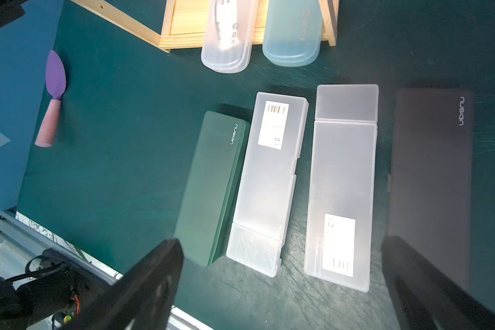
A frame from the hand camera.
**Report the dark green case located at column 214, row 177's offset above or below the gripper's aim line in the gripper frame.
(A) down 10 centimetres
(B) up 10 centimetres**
A

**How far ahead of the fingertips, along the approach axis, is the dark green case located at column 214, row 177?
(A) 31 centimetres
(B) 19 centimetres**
B

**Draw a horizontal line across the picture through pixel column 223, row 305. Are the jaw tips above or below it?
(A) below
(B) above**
B

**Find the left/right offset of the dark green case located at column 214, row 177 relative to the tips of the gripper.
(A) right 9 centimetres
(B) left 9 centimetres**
B

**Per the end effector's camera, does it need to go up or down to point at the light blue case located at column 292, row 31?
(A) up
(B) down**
A

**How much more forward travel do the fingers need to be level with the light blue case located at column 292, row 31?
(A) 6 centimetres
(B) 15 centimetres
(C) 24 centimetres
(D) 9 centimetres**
C

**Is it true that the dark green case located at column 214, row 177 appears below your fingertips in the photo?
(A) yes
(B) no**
B

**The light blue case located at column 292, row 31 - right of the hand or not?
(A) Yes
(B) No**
A

